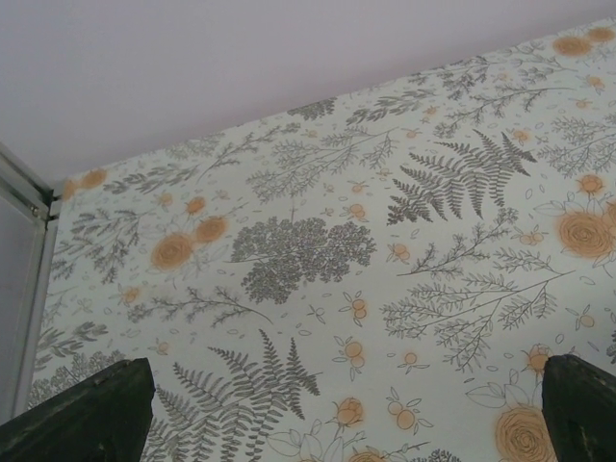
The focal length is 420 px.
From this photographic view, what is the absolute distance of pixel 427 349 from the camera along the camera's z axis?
302 mm

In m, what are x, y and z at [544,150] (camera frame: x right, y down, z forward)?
(0.227, -0.077, 0.382)

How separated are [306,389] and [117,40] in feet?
1.19

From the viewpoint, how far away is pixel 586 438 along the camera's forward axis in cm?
7.5

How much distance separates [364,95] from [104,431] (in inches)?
17.81

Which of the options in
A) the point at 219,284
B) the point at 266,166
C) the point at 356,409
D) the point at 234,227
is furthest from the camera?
the point at 266,166

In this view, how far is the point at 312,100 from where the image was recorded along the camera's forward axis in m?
0.50

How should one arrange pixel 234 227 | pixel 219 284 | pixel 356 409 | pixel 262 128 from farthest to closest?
pixel 262 128 → pixel 234 227 → pixel 219 284 → pixel 356 409

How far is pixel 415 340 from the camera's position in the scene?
1.010 ft

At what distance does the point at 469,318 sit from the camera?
12.14 inches

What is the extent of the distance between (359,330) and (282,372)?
6.6 cm

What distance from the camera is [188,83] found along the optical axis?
1.498ft

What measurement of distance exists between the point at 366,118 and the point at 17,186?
1.284ft

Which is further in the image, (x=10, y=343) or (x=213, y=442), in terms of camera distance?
(x=10, y=343)

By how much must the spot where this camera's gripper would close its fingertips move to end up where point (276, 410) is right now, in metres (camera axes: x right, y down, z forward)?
(-0.031, 0.095, 0.206)

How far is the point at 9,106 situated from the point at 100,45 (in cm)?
11.8

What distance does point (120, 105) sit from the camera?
461mm

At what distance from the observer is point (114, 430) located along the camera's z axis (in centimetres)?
8.4

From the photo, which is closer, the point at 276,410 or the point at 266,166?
the point at 276,410

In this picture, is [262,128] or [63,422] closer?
[63,422]

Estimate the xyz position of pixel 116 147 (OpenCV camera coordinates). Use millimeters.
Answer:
(-220, -97, 497)

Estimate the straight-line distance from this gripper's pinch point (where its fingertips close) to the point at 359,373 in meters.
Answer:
0.22

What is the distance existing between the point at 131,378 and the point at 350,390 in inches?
9.20

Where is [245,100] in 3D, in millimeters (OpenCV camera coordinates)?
(-70, -150, 484)

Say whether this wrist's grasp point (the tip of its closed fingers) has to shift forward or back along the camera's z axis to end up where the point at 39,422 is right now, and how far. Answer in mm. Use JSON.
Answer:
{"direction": "back", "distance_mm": 27}

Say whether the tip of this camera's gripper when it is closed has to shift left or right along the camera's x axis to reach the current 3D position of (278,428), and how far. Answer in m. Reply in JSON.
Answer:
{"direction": "left", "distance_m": 0.029}

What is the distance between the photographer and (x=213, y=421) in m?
0.31
